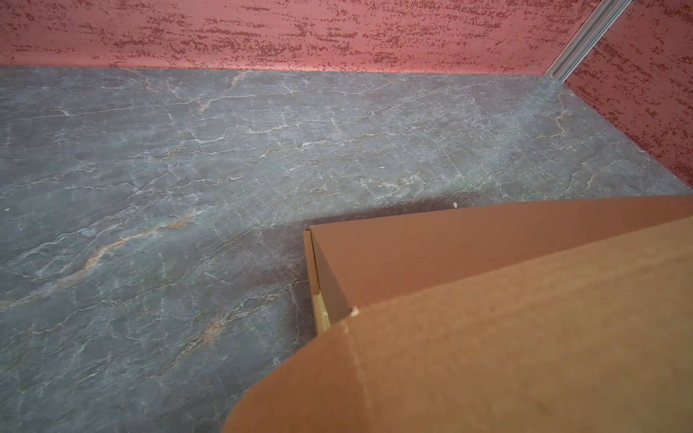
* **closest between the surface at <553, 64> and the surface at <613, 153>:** the surface at <613, 153>
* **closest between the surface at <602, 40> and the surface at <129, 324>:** the surface at <129, 324>
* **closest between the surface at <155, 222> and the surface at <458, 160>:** the surface at <155, 222>
